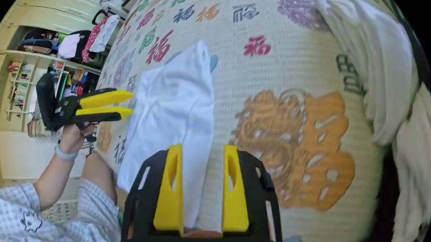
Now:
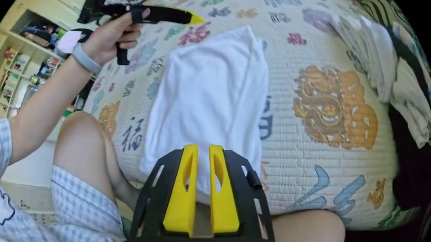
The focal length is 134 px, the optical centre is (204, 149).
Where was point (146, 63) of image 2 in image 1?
[126, 80]
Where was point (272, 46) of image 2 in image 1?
[222, 63]
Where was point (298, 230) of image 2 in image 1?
out of view
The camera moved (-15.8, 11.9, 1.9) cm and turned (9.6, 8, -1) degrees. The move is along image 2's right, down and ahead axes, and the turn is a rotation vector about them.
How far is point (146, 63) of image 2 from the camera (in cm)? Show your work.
In image 1: (126, 80)
Lens distortion: too large to triangulate
Depth ≈ 42.5 cm
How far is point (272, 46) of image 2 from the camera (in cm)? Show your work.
In image 1: (222, 63)
Lens distortion: too large to triangulate
Depth ≈ 24.1 cm
